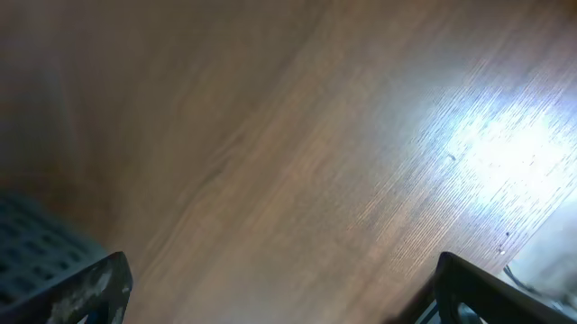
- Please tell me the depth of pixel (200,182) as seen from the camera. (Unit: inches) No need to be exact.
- 15 in
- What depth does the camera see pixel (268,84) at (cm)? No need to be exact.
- 36 cm
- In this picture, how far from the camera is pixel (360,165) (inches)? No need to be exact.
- 15 in
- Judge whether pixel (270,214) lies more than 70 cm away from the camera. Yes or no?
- No
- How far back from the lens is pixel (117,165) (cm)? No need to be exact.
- 38 cm
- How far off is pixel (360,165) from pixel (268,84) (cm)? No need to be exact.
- 15 cm
